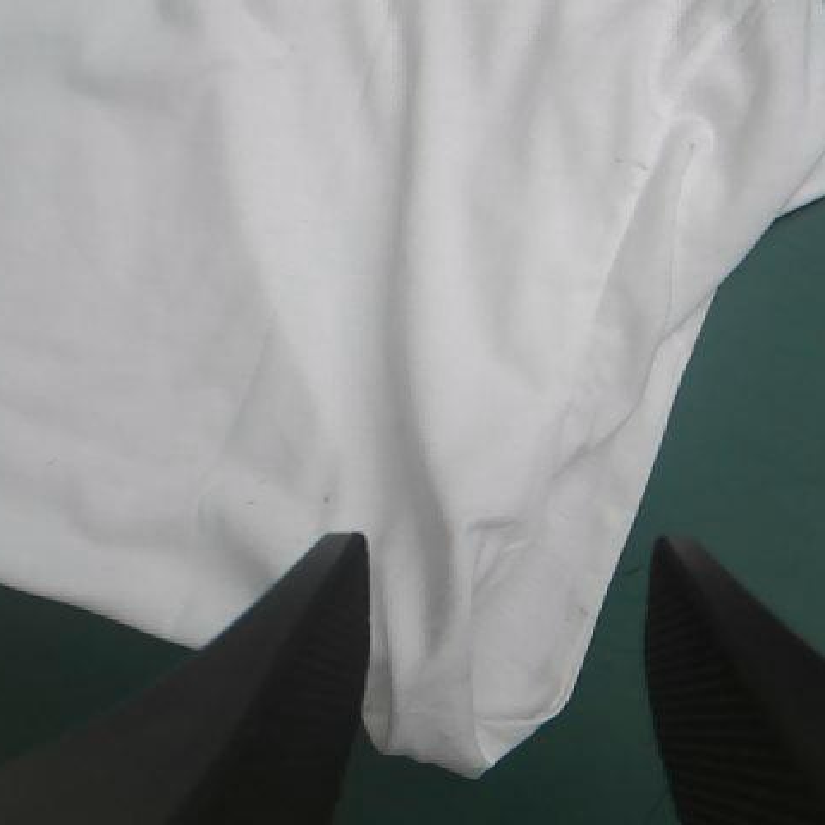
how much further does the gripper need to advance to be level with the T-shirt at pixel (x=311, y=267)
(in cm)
18.7 cm

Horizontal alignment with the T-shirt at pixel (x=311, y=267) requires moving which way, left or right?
left

